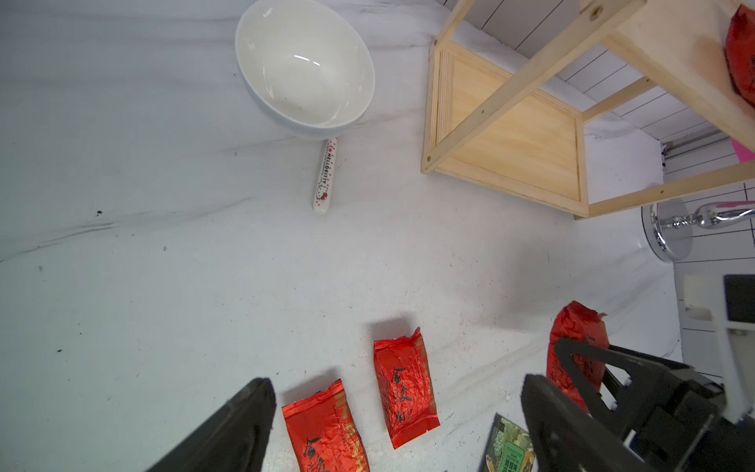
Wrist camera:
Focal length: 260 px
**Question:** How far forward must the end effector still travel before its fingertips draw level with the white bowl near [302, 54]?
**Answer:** Roughly 10.2 in.

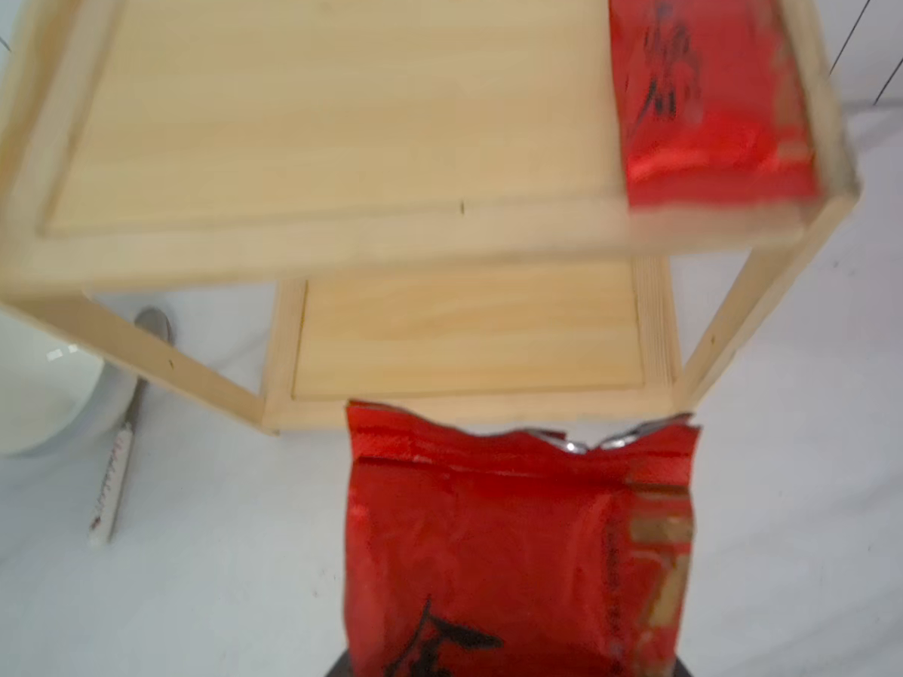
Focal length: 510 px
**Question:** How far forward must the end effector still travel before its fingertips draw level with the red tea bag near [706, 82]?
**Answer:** Roughly 4.7 in.

